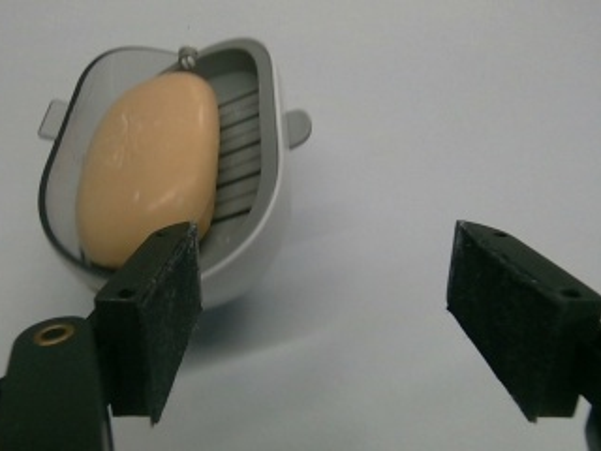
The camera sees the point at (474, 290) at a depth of 87 millimetres.
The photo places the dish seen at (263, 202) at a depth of 142 millimetres.
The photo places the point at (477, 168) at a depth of 232 millimetres.
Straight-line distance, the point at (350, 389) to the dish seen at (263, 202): 77 millimetres.
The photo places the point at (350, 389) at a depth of 153 millimetres.
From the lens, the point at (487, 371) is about 164 millimetres away.
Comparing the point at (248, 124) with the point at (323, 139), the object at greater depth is the point at (323, 139).
